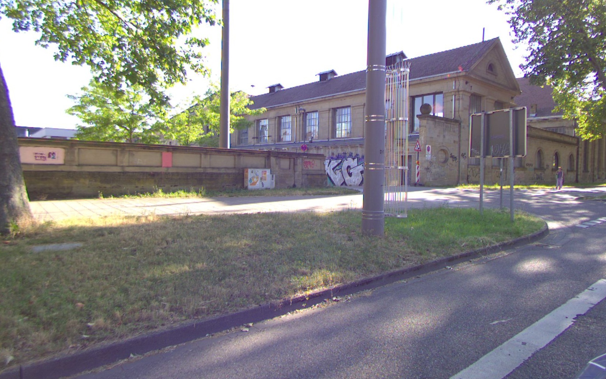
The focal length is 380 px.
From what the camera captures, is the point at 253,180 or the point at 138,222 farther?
the point at 253,180

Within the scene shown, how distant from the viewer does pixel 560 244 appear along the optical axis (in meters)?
8.14

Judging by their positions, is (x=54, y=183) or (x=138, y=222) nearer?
(x=138, y=222)

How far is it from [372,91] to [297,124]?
34027 mm

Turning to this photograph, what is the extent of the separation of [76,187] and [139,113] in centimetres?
858

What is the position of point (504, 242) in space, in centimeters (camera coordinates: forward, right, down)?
(761, 393, 99)

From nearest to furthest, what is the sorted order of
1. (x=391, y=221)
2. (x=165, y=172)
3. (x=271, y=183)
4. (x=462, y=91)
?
(x=391, y=221) → (x=165, y=172) → (x=271, y=183) → (x=462, y=91)

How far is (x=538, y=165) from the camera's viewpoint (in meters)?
37.8

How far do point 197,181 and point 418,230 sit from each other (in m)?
9.31

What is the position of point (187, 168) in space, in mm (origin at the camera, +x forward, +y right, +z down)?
(14189, -4320, -738)

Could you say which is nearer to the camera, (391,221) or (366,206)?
(366,206)

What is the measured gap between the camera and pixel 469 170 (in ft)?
92.7

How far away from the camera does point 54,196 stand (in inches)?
448

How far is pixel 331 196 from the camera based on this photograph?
552 inches

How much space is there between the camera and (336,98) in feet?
120

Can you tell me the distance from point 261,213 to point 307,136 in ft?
106

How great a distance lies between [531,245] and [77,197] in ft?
39.9

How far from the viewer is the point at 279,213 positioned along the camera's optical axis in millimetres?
9721

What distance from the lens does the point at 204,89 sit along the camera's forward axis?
22.7 m

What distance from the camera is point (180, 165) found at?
14.1 m

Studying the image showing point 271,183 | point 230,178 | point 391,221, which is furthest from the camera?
point 271,183

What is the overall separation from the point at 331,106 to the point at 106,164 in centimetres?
2740

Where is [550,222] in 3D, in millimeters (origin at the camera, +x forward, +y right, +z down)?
(9963, 6305, 814)
